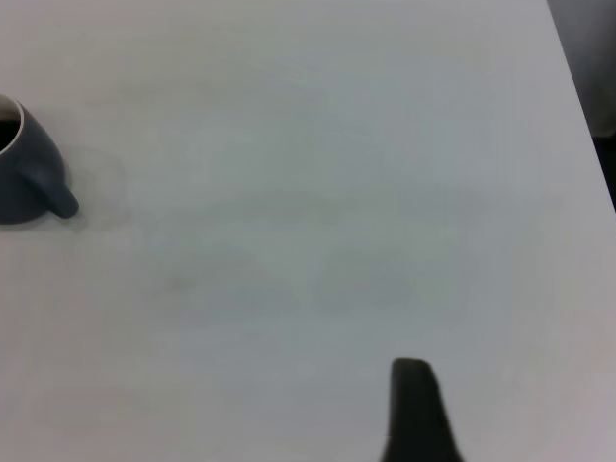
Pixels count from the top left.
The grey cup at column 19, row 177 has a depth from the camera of 494mm.
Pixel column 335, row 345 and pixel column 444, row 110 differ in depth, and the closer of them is pixel column 335, row 345.
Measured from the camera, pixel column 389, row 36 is 695mm away.
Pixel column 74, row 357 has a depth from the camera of 489mm.
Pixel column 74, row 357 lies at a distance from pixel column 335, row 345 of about 213mm.
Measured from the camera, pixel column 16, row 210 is 524mm away.
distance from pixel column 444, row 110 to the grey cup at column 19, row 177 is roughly 417mm
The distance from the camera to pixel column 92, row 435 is 459mm.
